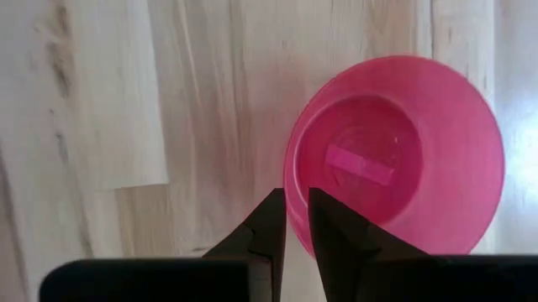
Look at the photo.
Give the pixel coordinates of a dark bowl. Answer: No dark bowl in this image.
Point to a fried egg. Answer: Not in frame.
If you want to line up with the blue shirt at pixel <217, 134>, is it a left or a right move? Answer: Not in this picture.
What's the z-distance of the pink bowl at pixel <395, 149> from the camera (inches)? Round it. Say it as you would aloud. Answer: Seven inches.
